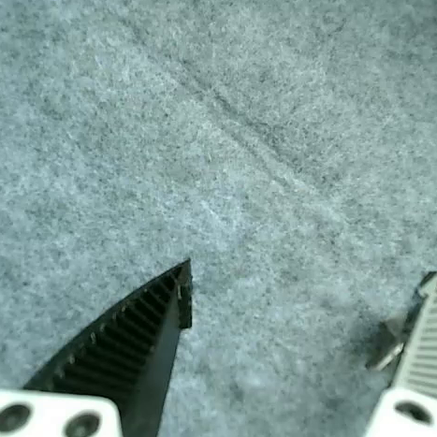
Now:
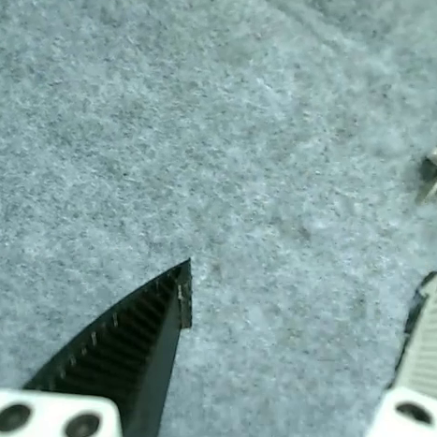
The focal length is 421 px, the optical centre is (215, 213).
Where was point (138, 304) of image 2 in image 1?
on the gripper
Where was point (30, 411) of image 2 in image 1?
on the gripper
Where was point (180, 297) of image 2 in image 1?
on the gripper
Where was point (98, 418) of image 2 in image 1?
on the gripper
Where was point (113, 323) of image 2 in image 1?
on the gripper
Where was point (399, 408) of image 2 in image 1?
on the gripper
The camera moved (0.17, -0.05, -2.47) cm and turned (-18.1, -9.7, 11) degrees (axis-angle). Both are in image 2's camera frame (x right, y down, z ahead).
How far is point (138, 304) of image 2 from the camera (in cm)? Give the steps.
In image 1: it moves with the camera, so can't triangulate
Depth by eye ≈ 10.7 cm
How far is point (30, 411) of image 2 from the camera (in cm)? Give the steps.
In image 1: it moves with the camera, so can't triangulate
Depth by eye ≈ 7.2 cm
